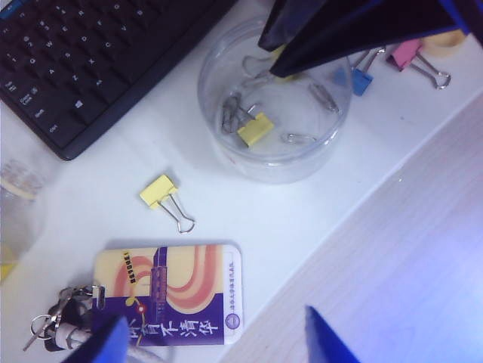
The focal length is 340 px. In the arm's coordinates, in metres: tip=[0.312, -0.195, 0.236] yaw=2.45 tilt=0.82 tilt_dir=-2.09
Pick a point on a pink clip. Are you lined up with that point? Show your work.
Pink clip: at (404, 53)
Where the gripper would land if lowered straight down: (275, 301)
Error right in the picture ≈ 0.104 m
Error up in the picture ≈ 0.185 m
Picture right, in the arm's axes = (cos(yaw), sin(yaw)) = (cos(2.45), sin(2.45)) = (-0.770, 0.638)
Picture up, in the arm's axes = (-sin(yaw), cos(yaw)) = (-0.638, -0.770)
Move = error right × picture right + error up × picture up = 0.104 × (-0.770, 0.638) + 0.185 × (-0.638, -0.770) = (-0.198, -0.076) m
Goal = tip + move = (0.312, -0.195) + (-0.198, -0.076) = (0.114, -0.271) m
Length of the move = √((-0.198)² + (-0.076)²) = 0.212 m
Lined up (within 0.02 m)? 0.212 ≥ 0.02, so no
